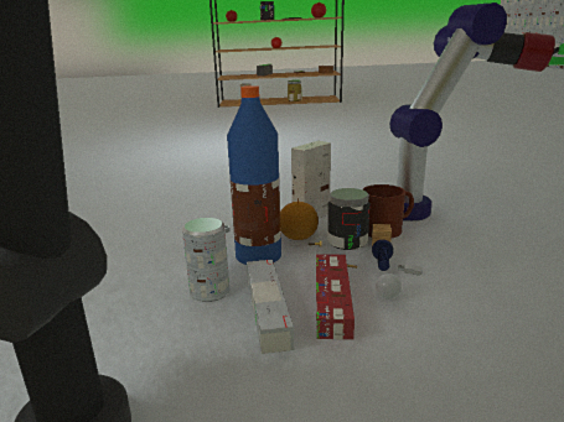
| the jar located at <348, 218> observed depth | 85.9 cm |
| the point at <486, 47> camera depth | 104.6 cm |
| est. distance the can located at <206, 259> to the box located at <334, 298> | 20.0 cm |
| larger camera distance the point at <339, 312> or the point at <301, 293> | the point at <301, 293> |
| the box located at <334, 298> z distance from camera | 66.5 cm |
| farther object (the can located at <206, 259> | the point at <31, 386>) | the can located at <206, 259> |
